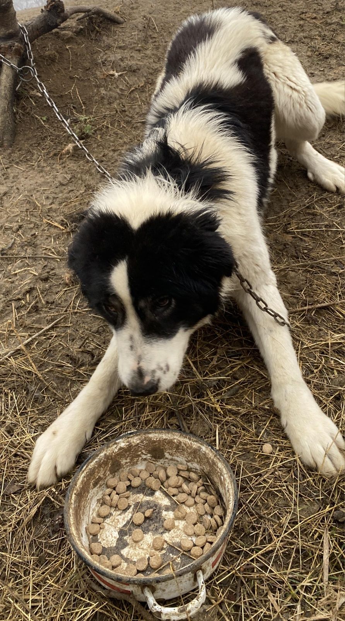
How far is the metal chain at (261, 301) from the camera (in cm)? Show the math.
Edge pixels: (234, 265), (290, 329)
True size ≈ 14.1 cm
Apparent size = √((290 − 234)² + (329 − 265)²) = 85 px
Focal length ≈ 520 px
Distance = focal length × true size / apparent size = 520 × 14.1 / 85 = 86.3 cm
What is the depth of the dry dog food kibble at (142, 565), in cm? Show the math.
Edge pixels: (141, 556), (141, 573)
True size ≈ 2.1 cm
Apparent size = 573 − 556 = 17 px
Distance = focal length × true size / apparent size = 520 × 2.1 / 17 = 64.2 cm
